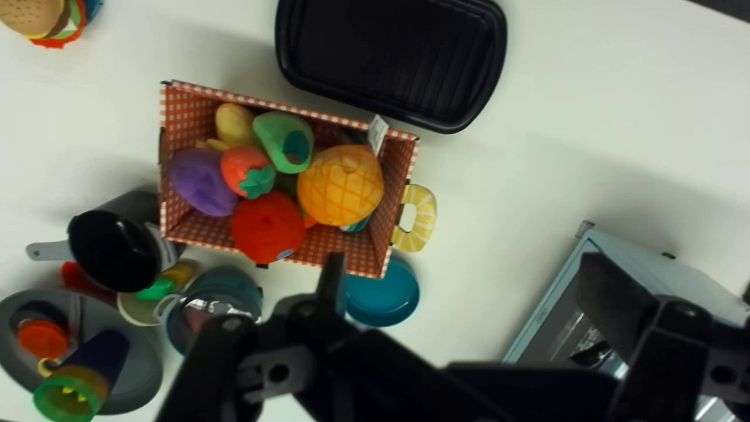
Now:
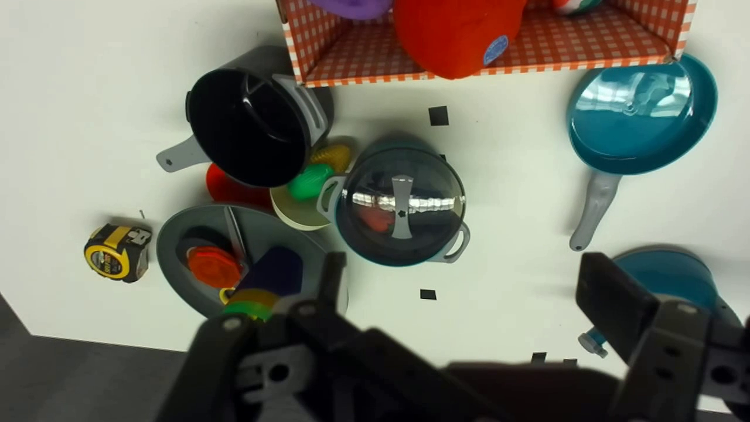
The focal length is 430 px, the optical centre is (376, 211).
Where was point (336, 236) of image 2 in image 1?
[163, 334]
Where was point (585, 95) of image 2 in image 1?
hidden
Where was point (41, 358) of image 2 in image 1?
out of view
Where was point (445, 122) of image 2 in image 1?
[266, 267]
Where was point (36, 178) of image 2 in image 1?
out of view
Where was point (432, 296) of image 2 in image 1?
hidden
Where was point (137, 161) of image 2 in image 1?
[0, 237]
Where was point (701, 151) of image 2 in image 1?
[417, 318]
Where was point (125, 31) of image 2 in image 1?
[33, 148]
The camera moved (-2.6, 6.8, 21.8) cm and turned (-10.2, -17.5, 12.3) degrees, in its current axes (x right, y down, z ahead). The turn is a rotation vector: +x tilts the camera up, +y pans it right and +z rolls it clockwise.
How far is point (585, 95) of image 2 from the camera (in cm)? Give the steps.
Same point in image 1: hidden, so can't triangulate
Estimated depth ~ 38.9 cm
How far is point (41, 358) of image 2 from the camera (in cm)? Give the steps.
Same point in image 1: out of view, so can't triangulate
Estimated depth ~ 126.3 cm
